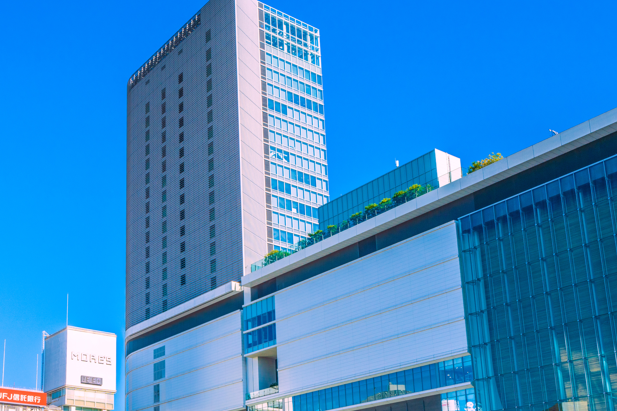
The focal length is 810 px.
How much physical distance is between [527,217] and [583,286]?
353 inches

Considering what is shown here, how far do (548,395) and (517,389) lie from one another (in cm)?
332

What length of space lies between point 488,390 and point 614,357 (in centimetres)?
1315

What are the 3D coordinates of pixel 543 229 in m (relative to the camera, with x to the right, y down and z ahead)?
(21.02, 2.30, 76.79)

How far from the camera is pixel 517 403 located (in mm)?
74822

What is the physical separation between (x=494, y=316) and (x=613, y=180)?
16.4 m

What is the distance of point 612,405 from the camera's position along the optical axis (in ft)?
222

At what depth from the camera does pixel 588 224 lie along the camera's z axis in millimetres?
73000

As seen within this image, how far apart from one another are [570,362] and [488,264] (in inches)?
513

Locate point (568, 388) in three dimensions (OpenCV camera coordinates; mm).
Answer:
(21798, 15632, 71096)

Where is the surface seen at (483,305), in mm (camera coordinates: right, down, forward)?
(16693, 9778, 80572)

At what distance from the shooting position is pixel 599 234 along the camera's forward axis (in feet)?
237

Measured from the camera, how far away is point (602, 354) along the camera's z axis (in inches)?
2742

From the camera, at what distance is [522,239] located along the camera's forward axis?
78365 mm

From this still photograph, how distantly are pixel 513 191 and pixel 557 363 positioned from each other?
57.9 feet

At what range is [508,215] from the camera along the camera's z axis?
263ft

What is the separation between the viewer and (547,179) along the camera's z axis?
79.0m

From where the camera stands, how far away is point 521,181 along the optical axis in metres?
81.1
